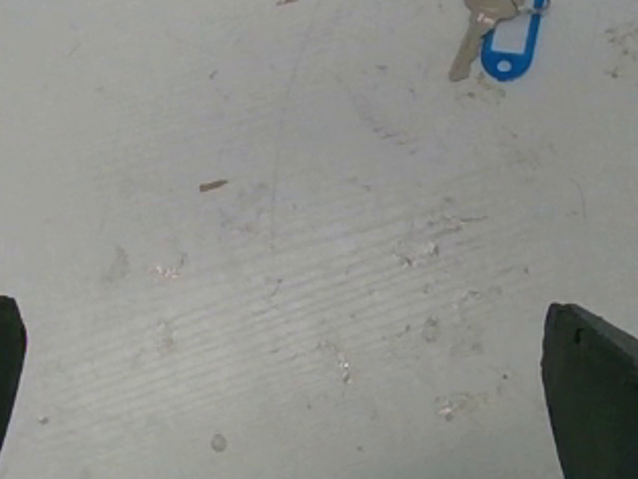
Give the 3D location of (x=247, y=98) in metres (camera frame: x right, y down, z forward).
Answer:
(-0.032, -0.063, 0.392)

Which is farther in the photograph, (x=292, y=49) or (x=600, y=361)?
(x=292, y=49)

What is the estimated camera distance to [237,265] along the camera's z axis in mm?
380

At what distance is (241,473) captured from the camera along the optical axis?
367 mm

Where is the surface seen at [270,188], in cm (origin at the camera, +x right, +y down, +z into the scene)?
(-2.1, -2.2, 38.5)

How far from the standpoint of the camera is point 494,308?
367mm

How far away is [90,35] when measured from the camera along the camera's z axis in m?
0.40

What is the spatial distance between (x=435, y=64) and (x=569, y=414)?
27.1 centimetres

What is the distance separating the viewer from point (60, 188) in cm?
39.4

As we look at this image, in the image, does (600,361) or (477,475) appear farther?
(477,475)

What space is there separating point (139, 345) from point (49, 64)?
0.450 feet

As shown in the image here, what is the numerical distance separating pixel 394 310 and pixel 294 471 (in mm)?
78

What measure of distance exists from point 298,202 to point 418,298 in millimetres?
66

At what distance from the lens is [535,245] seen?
37.0 cm

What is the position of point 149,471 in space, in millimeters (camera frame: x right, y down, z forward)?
(-71, 97, 370)

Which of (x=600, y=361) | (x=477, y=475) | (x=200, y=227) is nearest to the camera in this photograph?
(x=600, y=361)

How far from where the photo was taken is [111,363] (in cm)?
37.9

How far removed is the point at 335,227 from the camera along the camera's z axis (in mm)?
379

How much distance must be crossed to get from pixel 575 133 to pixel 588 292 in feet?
0.22

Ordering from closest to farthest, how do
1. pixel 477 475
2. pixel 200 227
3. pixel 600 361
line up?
pixel 600 361 → pixel 477 475 → pixel 200 227

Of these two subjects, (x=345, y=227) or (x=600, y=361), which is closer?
(x=600, y=361)

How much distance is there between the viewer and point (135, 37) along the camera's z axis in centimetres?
40.2

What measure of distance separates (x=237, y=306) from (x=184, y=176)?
63mm
